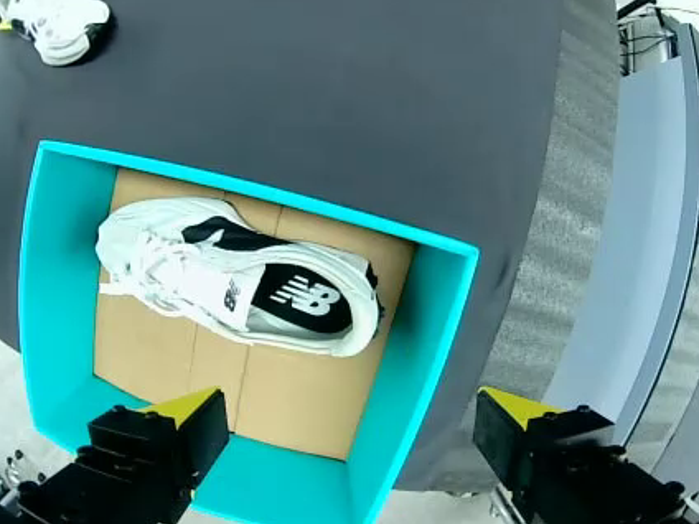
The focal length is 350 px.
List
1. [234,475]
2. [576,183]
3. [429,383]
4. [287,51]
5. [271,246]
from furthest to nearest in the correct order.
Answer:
[576,183] > [287,51] > [234,475] > [271,246] > [429,383]

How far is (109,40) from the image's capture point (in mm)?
310

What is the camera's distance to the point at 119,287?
0.25m

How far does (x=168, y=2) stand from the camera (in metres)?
0.31

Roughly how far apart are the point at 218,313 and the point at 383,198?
0.668ft

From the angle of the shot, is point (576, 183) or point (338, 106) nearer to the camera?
point (338, 106)

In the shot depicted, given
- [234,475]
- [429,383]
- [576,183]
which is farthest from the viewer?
[576,183]

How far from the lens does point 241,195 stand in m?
0.35

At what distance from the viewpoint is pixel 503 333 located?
0.39 meters

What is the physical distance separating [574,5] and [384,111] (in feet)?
1.27

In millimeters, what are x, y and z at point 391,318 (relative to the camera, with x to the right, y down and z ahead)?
(46, 62, 375)

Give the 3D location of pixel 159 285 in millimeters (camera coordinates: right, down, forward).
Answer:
(-158, 20, 258)

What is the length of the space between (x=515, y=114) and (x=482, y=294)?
0.22 meters

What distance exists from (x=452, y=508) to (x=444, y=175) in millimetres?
1632

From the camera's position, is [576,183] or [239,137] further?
[576,183]

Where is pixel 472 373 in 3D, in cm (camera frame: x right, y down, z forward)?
(15.0, 13.6, 39.2)

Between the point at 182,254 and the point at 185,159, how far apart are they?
0.471ft

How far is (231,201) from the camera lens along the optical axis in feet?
1.14

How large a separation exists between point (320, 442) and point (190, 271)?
26.6 centimetres

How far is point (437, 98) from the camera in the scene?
35.0 centimetres

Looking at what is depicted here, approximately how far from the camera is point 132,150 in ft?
1.10

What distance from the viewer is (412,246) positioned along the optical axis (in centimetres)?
36.6

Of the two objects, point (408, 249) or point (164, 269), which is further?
point (408, 249)
